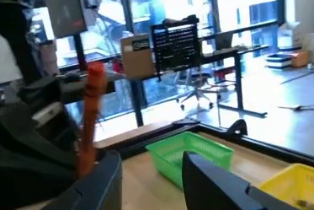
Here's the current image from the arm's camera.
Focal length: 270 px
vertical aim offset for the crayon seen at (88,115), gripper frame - up: 0.8 cm
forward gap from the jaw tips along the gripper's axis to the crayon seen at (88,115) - 3.1 cm
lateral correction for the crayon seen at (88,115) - left
